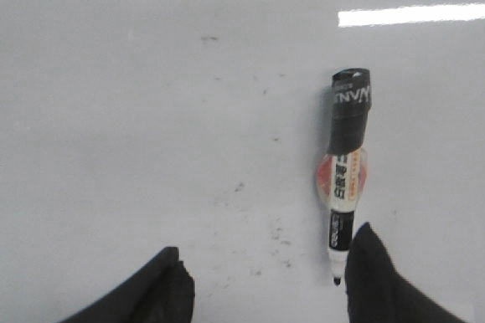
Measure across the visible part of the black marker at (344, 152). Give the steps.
Physical size ≈ 10.9 cm
Endpoints: (328, 251), (358, 67)
Size in the image = sqrt((358 - 328)^2 + (251 - 67)^2) = 186 px
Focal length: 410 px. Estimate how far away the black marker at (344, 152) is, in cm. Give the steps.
Depth = focal length * physical size / size in the image = 410 * 10.9 / 186 = 24.0 cm
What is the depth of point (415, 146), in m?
0.244
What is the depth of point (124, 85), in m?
0.247
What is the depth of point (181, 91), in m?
0.245
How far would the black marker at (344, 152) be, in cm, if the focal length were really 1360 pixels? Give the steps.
Depth = focal length * physical size / size in the image = 1360 * 10.9 / 186 = 79.7 cm
